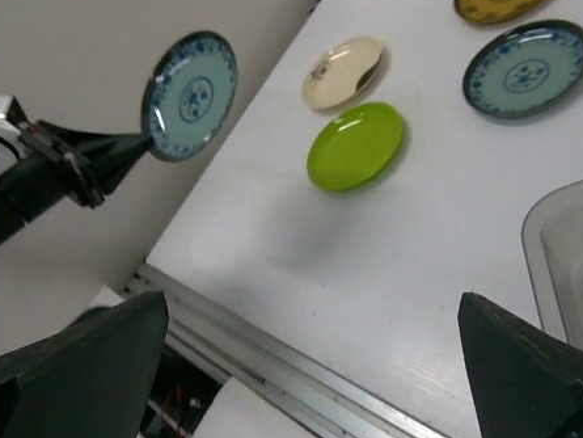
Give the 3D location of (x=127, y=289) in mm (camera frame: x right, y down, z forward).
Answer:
(-289, 125, 928)

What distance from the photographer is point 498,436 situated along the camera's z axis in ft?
0.362

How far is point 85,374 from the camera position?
10.4 centimetres

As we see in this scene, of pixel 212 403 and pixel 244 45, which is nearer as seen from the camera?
pixel 212 403

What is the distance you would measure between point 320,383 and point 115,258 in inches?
20.25

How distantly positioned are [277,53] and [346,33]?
202mm

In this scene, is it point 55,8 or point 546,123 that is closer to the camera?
point 546,123

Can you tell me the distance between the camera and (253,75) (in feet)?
3.423

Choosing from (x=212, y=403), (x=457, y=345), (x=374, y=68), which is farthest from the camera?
(x=374, y=68)

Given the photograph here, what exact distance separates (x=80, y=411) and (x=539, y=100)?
1.966ft

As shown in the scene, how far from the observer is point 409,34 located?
79.7cm

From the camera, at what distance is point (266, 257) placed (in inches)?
28.30

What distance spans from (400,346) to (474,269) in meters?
0.111

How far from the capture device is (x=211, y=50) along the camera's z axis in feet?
1.889

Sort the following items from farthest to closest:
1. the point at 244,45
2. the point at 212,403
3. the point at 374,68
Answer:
1. the point at 244,45
2. the point at 374,68
3. the point at 212,403

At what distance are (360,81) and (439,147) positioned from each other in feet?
0.722

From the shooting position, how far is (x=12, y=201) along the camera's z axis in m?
0.531

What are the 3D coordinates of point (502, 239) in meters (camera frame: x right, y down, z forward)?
(0.217, 0.021, 0.513)

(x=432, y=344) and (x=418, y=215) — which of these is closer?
(x=432, y=344)

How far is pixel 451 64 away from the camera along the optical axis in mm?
703

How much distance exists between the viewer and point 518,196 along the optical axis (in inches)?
20.81

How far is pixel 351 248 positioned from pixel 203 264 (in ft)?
0.889

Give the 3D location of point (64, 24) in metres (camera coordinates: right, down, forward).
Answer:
(-0.345, -0.296, 0.818)
